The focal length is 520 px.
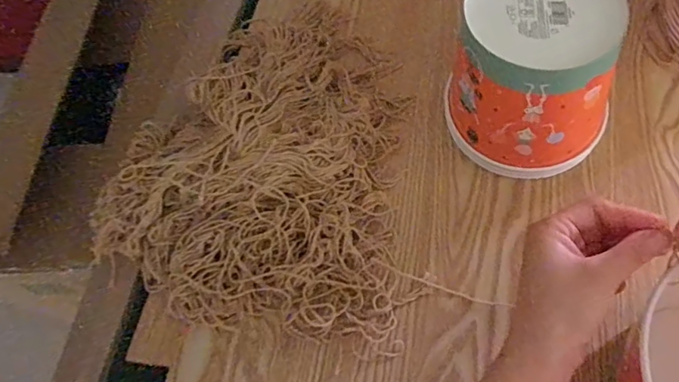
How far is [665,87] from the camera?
48.1 centimetres

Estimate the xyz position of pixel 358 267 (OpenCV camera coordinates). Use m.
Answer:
(0.018, 0.064, 0.454)

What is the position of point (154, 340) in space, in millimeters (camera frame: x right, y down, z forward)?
(-150, 123, 479)

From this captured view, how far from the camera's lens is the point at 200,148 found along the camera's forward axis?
0.491 m

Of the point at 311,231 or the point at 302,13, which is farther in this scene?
the point at 302,13

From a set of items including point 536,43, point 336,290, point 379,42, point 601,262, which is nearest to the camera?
point 601,262

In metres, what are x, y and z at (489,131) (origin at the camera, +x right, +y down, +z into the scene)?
(0.133, -0.052, 0.440)

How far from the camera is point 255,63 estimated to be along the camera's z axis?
1.771 feet

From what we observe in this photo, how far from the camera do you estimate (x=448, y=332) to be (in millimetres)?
439

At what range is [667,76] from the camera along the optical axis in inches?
19.12

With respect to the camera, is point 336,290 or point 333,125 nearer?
point 336,290

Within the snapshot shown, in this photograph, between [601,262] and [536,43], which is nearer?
[601,262]

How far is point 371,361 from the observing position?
440 mm

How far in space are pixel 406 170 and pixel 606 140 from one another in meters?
0.201

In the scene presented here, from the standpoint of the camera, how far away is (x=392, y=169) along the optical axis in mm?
501

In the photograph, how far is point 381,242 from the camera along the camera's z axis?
1.539 feet

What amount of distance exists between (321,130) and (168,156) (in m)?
0.139

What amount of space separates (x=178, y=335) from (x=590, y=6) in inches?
17.20

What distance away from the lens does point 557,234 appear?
0.305 m

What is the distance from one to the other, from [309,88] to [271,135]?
70mm

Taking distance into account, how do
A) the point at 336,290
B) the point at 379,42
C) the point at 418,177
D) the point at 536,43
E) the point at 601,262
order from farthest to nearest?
the point at 379,42, the point at 418,177, the point at 336,290, the point at 536,43, the point at 601,262

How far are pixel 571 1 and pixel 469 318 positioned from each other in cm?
27.7

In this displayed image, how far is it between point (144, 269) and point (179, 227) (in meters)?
0.045
